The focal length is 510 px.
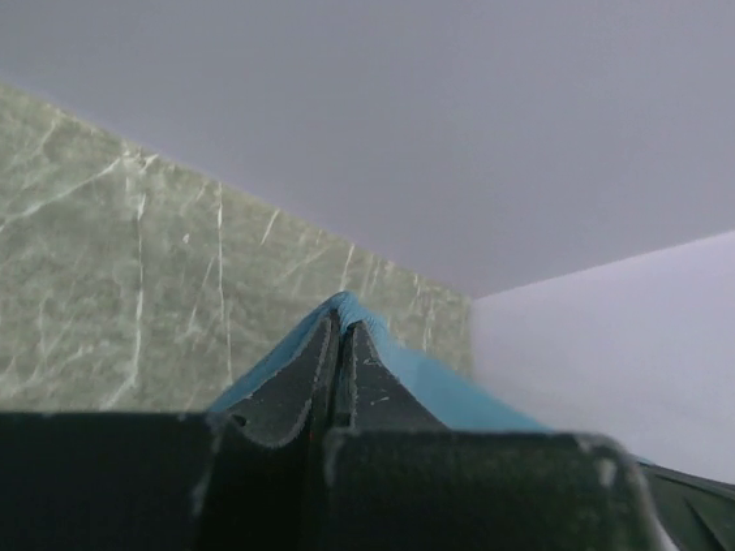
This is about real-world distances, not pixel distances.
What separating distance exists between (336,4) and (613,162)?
38.6cm

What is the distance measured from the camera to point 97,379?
48.7 centimetres

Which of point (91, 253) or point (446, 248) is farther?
point (446, 248)

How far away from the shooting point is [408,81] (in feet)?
1.633

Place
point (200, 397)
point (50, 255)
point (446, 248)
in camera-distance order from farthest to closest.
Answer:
point (446, 248) → point (200, 397) → point (50, 255)

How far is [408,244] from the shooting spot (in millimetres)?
822

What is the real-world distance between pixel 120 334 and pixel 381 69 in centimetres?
36.8

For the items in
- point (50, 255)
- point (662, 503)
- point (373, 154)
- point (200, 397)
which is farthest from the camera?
point (373, 154)

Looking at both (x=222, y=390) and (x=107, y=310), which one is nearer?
(x=107, y=310)

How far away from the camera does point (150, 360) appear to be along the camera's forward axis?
53.0cm

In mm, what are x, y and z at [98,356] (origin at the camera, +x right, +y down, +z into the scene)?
(-261, 78, 493)

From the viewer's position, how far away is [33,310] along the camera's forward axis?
1.514ft

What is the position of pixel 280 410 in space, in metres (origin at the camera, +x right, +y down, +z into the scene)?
(-0.014, 0.022, 0.081)

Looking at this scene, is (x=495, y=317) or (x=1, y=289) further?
(x=495, y=317)

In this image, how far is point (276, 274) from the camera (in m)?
0.684

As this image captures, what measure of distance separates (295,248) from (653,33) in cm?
48.3

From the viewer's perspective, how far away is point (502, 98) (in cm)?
51.6

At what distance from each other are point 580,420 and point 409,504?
0.904 metres

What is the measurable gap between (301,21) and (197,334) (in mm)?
346

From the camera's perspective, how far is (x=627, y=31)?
440mm

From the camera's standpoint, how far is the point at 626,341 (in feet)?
2.703

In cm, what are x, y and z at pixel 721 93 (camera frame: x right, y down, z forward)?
(35.7, -18.4, 50.7)

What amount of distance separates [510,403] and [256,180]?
1.978ft
